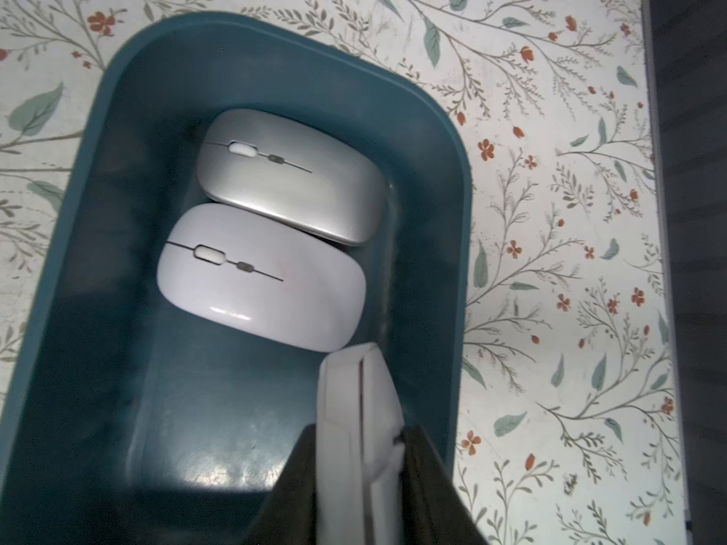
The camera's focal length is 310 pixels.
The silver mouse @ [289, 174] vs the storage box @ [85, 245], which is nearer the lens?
the storage box

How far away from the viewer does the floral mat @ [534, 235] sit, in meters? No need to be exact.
0.25 meters

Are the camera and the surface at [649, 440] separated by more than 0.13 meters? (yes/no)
yes

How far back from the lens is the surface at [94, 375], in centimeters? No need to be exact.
13 centimeters

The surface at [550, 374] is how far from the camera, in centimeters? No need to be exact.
24 centimeters

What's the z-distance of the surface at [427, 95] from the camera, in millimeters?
154 millimeters

